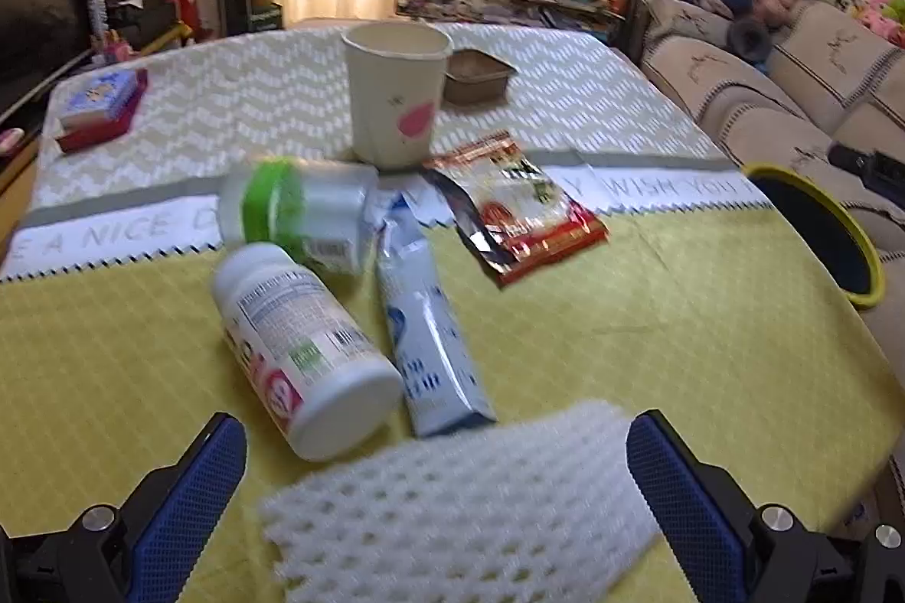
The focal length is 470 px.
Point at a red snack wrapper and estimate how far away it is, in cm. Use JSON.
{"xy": [509, 201], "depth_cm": 27.2}
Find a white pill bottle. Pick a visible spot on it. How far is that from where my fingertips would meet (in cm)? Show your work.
Where the fingertips would meet: at (429, 412), depth: about 13.1 cm
White pill bottle: at (326, 385), depth: about 14.4 cm
Forward = object depth - fingertip depth = 14.4 - 13.1 = 1.3 cm
Right of the fingertips: about -3.2 cm
Down from the fingertips: about -0.5 cm
Total distance = sqrt(forward^2 + right^2 + down^2) = sqrt(1.3^2 + (-3.2)^2 + (-0.5)^2) = 3.5 cm
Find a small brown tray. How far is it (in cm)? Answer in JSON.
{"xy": [479, 77], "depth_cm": 36.0}
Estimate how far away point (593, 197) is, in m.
0.301
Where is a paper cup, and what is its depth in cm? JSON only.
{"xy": [394, 60], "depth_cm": 23.5}
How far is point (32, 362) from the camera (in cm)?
17.7
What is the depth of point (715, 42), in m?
1.711
